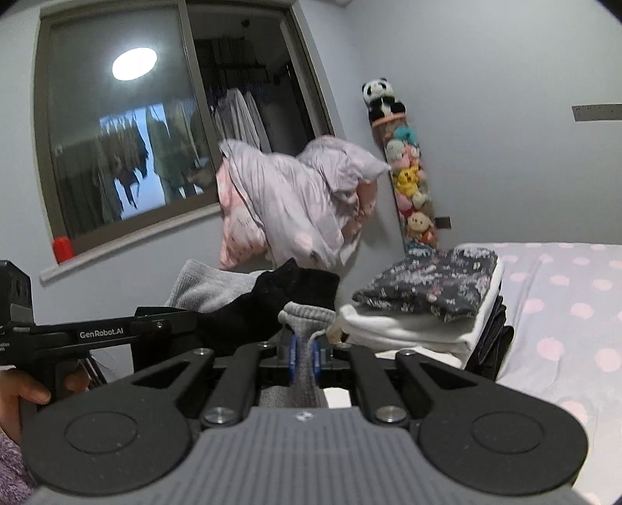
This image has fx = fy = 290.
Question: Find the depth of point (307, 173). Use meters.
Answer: 1.420 meters

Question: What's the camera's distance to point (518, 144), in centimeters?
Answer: 136.1 centimeters

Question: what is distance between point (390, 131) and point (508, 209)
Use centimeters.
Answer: 100.1 centimeters

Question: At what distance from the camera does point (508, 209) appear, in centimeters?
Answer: 156.6 centimeters

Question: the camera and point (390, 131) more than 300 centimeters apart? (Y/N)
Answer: N

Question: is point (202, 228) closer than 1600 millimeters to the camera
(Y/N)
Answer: Y

